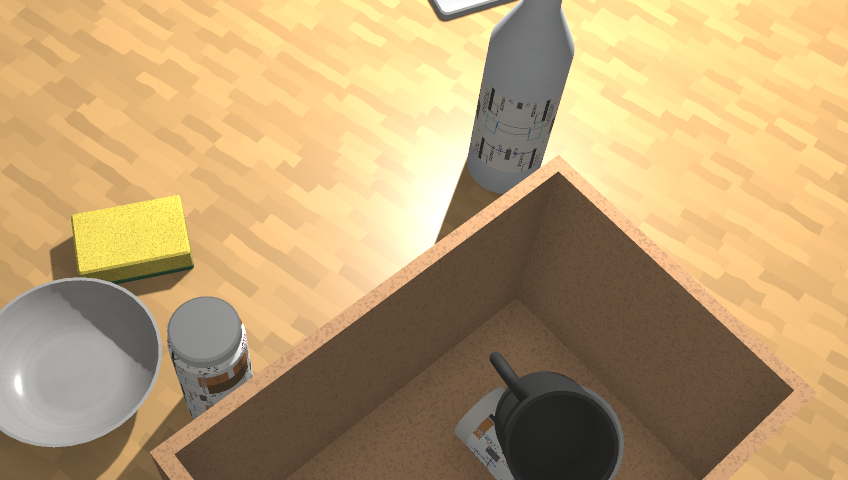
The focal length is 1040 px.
Checking: how far is pixel 555,137 from my camera right now (cm)? Tell me briefly.
Close to 110.5 cm.
How much farther from the camera is the bowl at 74,361 than the jar at 208,351 (cm)? Tell me briefly.
It's 14.1 cm deeper.
Estimate the distance that separates the sponge at 132,241 and the mug at 552,428. (in cm) Tell me briefly.
~42.3 cm
From this vantage point, how far off is the mug at 552,428 (cm)? Tell me briefly.
84.1 cm or so.
What distance is the sponge at 132,241 from the camera at (cm)? Tell me briefly.
96.8 cm.
